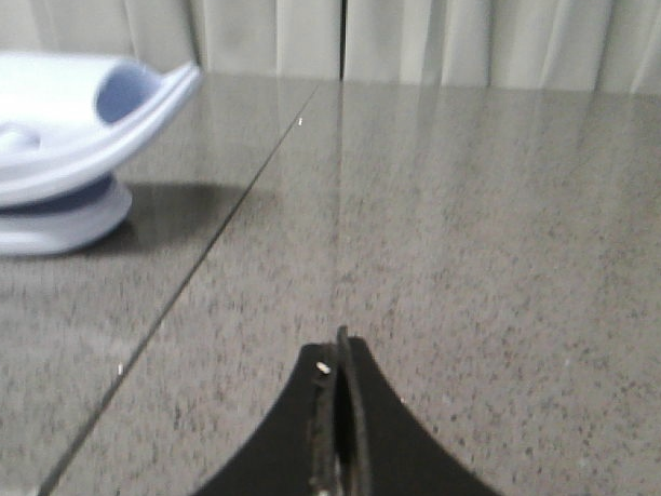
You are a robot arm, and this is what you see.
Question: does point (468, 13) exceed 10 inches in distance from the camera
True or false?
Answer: True

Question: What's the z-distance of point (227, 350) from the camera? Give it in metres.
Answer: 0.236 metres or so.

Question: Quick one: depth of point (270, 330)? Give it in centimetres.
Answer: 24.8 centimetres, roughly.

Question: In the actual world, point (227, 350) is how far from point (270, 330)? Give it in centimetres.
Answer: 2.3 centimetres or so.

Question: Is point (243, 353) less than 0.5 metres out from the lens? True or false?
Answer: True

